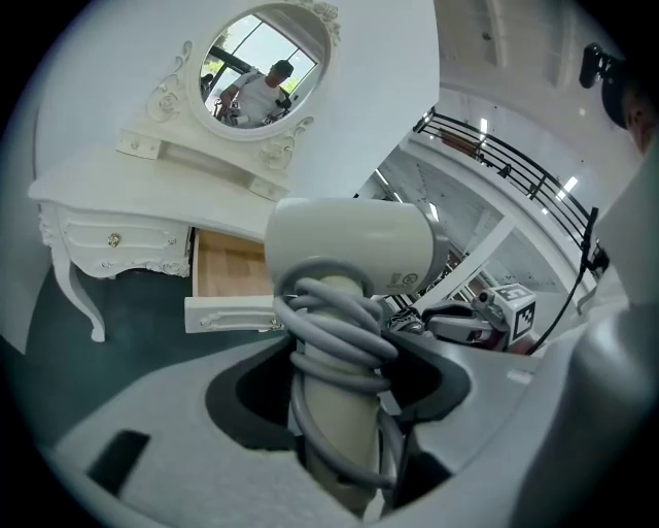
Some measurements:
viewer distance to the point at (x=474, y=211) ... 249 cm
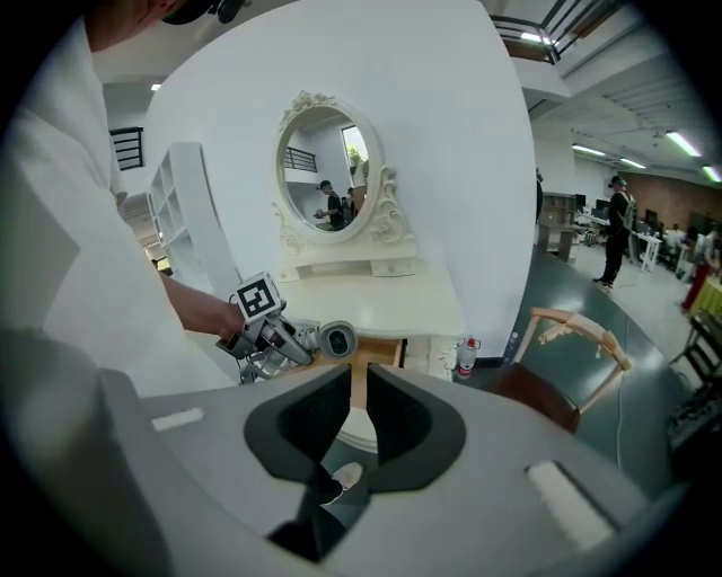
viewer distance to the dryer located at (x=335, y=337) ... 28 cm
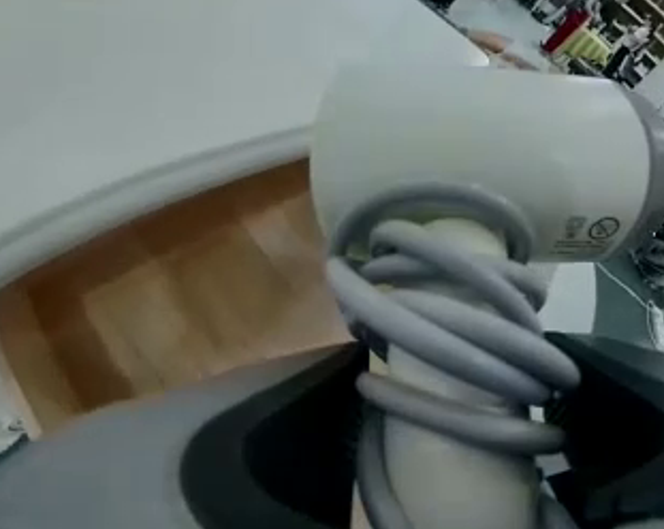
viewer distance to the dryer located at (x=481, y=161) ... 9 cm
